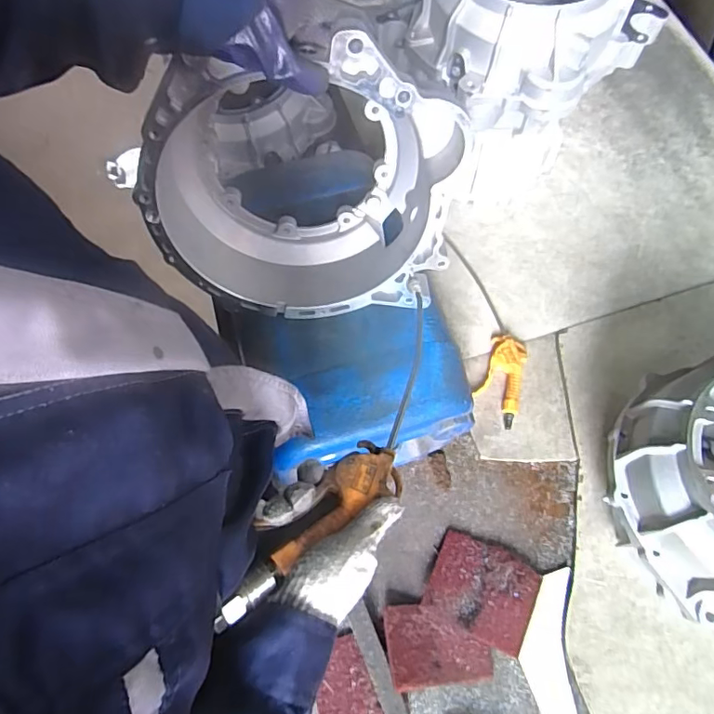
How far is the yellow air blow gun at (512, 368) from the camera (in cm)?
89.6
